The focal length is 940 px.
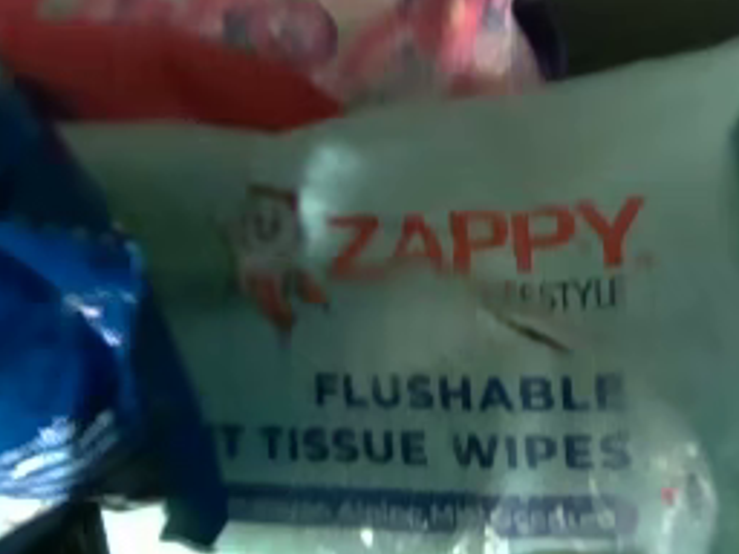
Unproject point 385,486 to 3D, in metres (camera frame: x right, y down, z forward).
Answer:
(0.002, 0.023, 0.105)

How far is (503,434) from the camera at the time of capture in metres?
0.102

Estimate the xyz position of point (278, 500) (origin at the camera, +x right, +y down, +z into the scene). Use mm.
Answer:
(-10, 25, 108)

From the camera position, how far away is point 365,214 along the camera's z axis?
0.107m

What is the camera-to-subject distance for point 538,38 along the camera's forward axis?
0.461ft

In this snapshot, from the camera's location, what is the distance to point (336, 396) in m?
0.106

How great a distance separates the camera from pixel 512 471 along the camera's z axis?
0.336ft

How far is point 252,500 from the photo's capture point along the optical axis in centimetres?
10.9

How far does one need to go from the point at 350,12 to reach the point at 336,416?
0.065 metres

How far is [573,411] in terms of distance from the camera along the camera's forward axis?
0.332 ft

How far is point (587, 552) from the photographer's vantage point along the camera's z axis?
0.102m

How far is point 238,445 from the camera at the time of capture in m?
0.109

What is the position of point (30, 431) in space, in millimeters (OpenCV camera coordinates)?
(-30, 14, 88)
